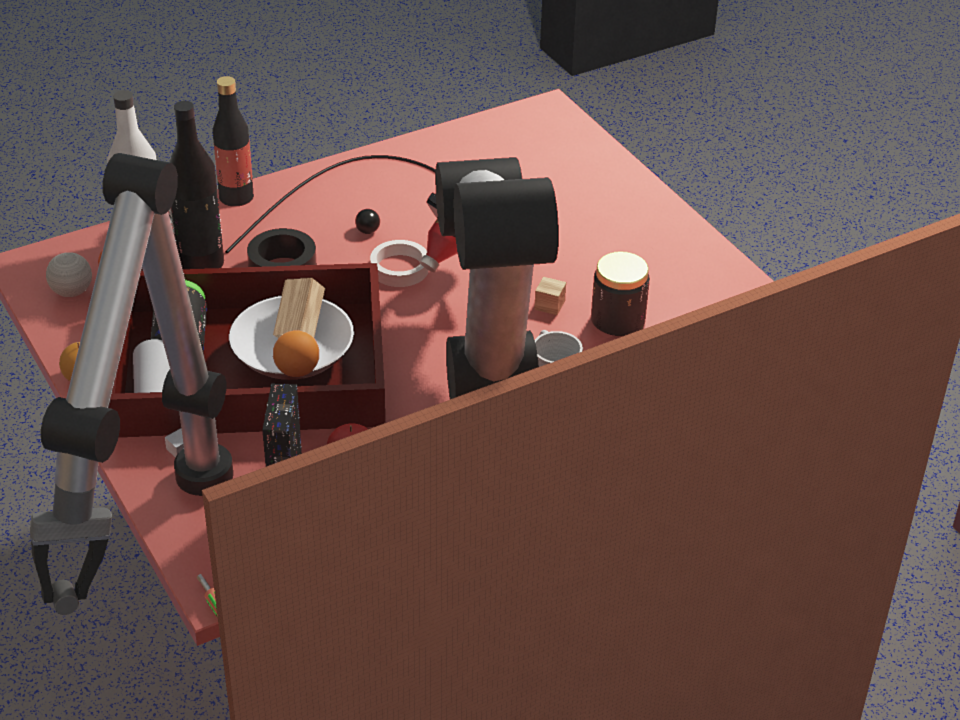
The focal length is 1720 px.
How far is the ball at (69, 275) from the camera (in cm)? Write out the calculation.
Physical size ≈ 7.0 cm
Endpoints: (69, 252), (69, 296)
Size in pixels = 296 - 252 = 44 px
Distance from the camera = focal length · physical size / size in pixels = 1720 · 7.0 / 44 = 273.6 cm
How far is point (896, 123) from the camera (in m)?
4.793
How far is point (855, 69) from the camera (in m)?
5.010
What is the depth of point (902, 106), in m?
4.861
